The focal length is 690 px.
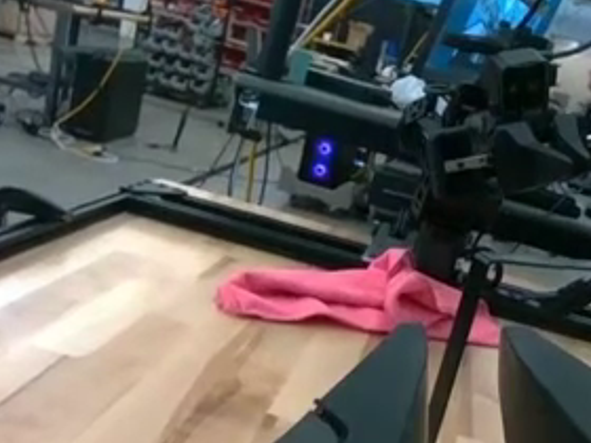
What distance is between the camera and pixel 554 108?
51.3 centimetres

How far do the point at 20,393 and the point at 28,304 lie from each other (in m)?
0.099

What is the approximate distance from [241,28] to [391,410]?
162.21 inches

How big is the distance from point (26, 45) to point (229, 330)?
408.9 cm

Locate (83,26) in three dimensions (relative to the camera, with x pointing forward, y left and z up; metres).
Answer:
(4.027, 1.151, 1.081)

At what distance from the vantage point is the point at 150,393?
403 millimetres

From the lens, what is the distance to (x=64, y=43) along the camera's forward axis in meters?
3.965

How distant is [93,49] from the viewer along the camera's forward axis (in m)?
4.031

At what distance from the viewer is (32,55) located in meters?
4.161

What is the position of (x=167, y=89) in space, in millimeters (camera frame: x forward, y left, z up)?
(4287, 744, 790)

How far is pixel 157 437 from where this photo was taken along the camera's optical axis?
36.8 cm

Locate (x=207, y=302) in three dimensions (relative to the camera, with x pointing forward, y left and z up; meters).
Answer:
(0.520, 0.062, -0.060)

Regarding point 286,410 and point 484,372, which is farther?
point 484,372

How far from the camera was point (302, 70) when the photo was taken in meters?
1.172

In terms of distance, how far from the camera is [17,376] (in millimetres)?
399

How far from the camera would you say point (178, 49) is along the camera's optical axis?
4197mm

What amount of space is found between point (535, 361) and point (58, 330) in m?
0.411

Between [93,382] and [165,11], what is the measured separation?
13.126 feet

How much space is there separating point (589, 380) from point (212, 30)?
165.24 inches
